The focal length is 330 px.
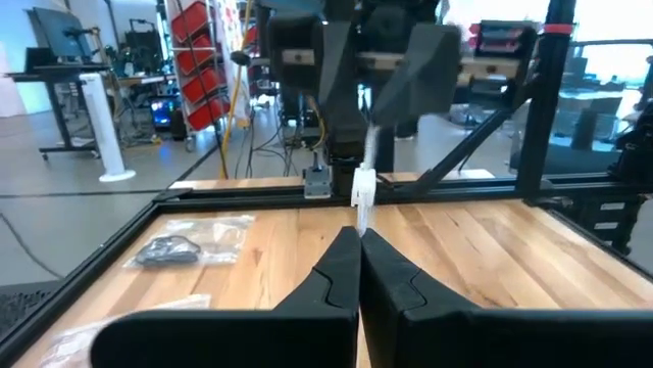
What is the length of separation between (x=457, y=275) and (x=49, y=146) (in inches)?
208.87

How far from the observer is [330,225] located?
0.584 metres

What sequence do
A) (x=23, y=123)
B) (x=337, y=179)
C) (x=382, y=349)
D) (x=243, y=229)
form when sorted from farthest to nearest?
(x=23, y=123) > (x=337, y=179) > (x=243, y=229) > (x=382, y=349)

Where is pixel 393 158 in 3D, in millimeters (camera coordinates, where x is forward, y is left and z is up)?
(1034, -199, 90)

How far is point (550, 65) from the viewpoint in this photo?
0.567 m

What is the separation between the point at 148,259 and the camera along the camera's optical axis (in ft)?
1.610

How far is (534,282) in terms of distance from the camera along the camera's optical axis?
42.2cm

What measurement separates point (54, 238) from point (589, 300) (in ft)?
9.243

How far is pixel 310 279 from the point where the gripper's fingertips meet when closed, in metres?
0.043

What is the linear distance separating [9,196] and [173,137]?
1.939m

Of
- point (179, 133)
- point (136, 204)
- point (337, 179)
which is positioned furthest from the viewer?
point (179, 133)

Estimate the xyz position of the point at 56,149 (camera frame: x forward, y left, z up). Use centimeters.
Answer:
(400.2, 334.2, 46.5)

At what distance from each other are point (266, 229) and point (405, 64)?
1.421ft

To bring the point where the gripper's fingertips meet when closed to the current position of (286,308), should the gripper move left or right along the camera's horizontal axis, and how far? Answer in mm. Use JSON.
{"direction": "left", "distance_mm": 17}

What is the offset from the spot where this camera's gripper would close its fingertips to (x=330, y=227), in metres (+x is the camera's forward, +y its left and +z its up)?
(0.466, 0.009, -0.050)

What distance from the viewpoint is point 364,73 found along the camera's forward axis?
24.9 centimetres

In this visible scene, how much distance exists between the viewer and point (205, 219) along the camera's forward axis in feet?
2.025

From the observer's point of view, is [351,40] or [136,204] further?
[136,204]

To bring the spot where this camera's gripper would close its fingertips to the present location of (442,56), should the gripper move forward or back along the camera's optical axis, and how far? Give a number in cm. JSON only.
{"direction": "forward", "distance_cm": 9.1}

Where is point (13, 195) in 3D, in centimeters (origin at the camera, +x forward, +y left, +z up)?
(294.1, 283.8, -7.1)

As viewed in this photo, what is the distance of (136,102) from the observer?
4663 millimetres

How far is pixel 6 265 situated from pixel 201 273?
89.27 inches

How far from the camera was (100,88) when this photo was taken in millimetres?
3030

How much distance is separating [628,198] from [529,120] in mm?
279

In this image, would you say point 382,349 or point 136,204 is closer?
point 382,349

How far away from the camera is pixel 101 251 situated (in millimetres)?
487

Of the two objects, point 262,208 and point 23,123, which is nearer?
point 262,208
